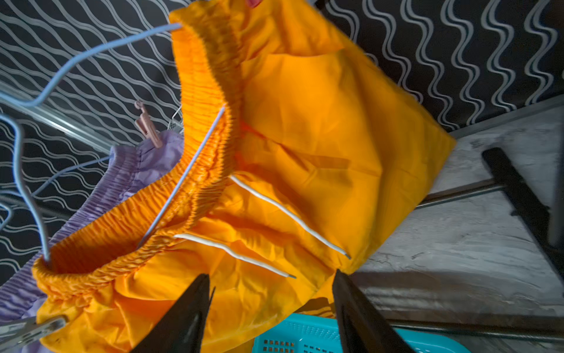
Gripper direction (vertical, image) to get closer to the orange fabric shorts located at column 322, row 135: up.
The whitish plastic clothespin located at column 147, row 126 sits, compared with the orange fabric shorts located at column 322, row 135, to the left in the photo.
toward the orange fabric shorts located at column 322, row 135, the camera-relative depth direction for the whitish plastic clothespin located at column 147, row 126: closer
